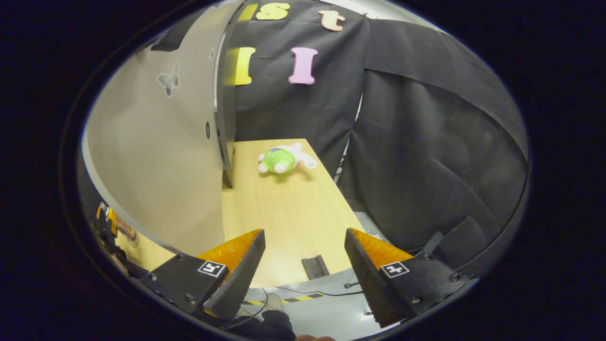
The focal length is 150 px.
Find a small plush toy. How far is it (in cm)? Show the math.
Position in the image: (280, 159)
Edge pixels: (260, 162), (308, 155)
Apparent size = √((308 − 260)² + (162 − 155)²) = 49 px
True size ≈ 19.2 cm
Depth = focal length × true size / apparent size = 150 × 19.2 / 49 = 58.8 cm
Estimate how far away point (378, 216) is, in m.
0.93
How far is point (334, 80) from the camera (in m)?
0.74
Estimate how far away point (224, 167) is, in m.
0.45
